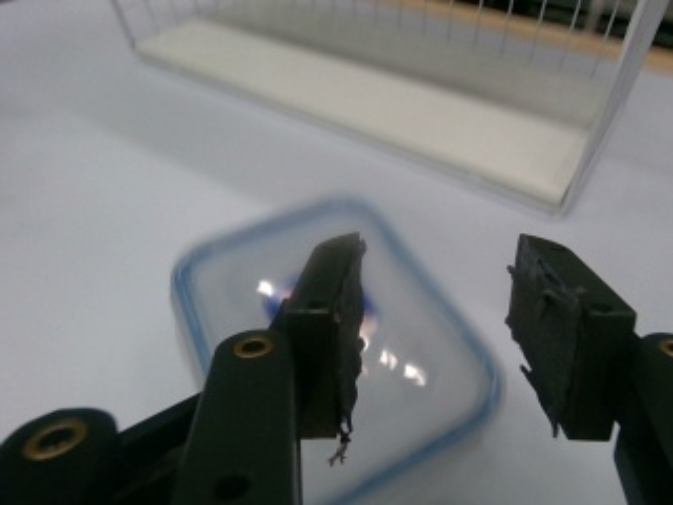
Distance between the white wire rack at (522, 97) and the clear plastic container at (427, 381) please Around 240 mm, point to point.
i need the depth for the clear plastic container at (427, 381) 206 mm from the camera.
